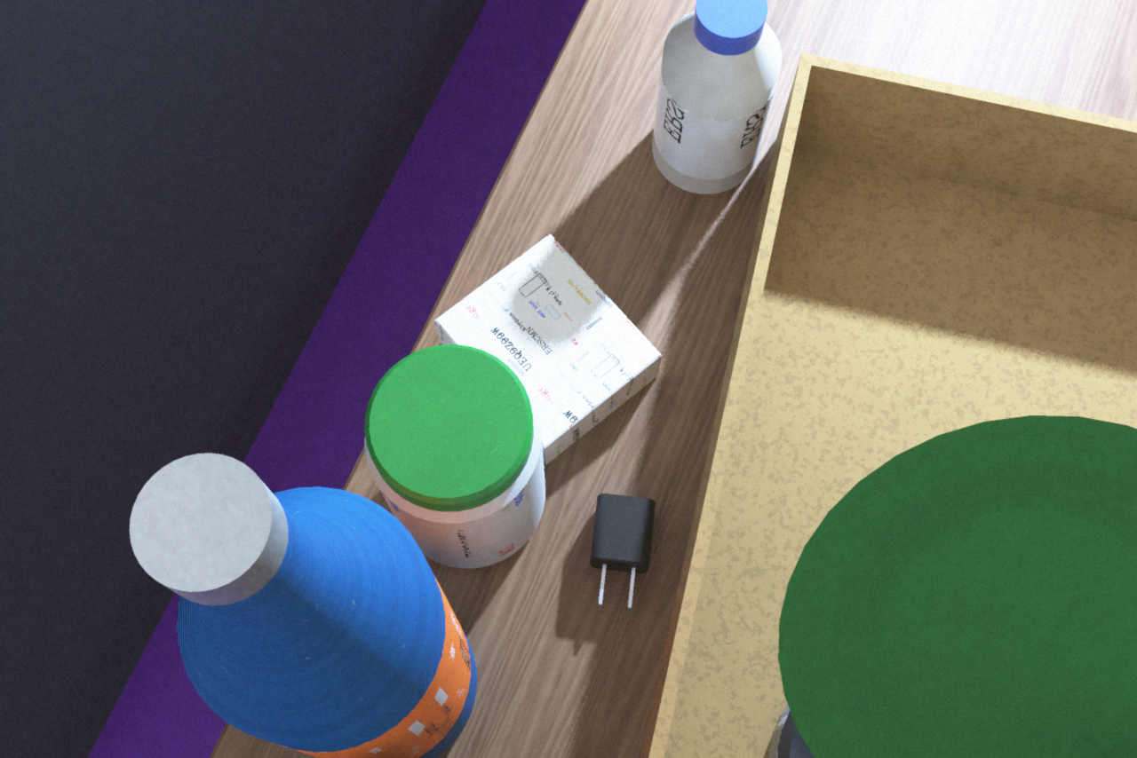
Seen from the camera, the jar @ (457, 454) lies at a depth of 47.3cm.
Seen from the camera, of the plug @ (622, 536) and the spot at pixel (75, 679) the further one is the spot at pixel (75, 679).
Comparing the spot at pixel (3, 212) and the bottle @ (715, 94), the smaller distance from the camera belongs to the bottle @ (715, 94).
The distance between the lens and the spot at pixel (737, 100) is 55.8cm.
